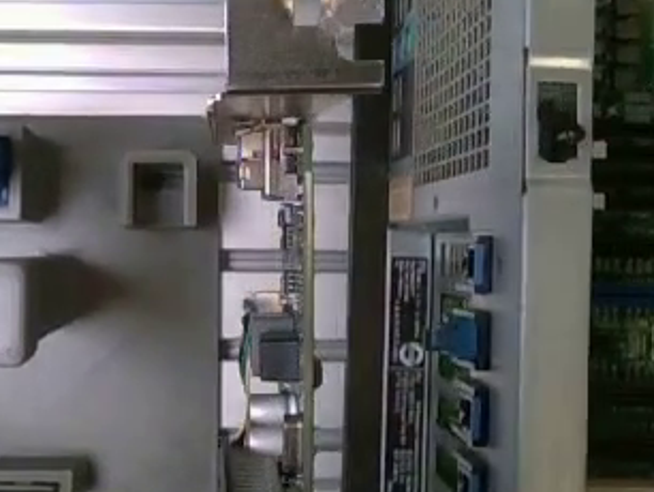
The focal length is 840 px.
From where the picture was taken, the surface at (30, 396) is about 35 cm away.
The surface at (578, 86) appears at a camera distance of 21 cm.
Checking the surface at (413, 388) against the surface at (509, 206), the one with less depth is the surface at (509, 206).
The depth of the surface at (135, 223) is 33 cm.
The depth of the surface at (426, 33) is 31 cm.
